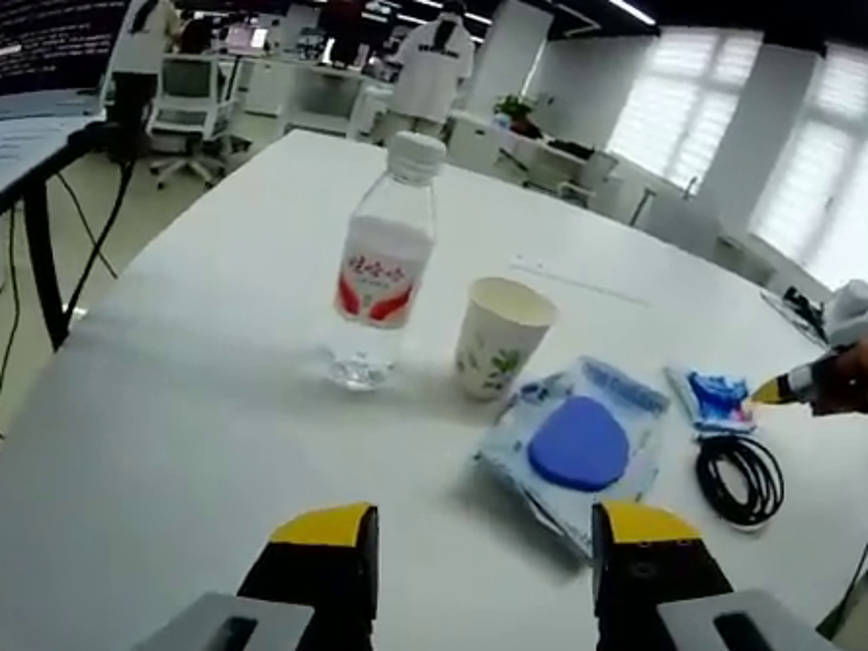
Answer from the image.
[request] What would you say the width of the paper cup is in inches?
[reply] About 2.2 inches, judging by the image.
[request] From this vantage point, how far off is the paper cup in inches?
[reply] The paper cup sits about 11.6 inches away.
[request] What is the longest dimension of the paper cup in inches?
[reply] Roughly 3.8 inches at its longest.
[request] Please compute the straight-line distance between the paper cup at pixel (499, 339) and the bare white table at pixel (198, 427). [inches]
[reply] Around 8.4 inches.
